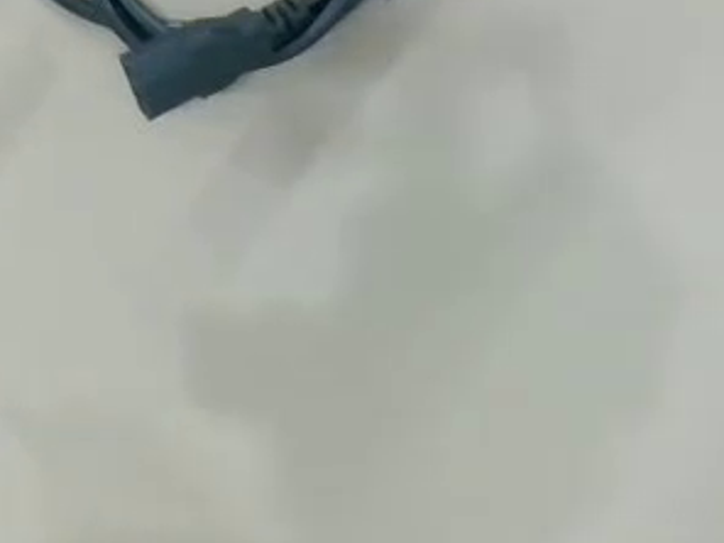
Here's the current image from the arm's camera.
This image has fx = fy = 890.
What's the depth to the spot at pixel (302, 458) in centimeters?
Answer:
30.6 cm
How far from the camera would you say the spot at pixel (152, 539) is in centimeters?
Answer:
31.1 cm
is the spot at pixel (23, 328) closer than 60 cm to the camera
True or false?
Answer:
true
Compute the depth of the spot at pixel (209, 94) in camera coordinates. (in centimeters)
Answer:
27.2 cm
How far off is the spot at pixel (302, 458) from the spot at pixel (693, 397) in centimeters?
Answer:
14.0 cm
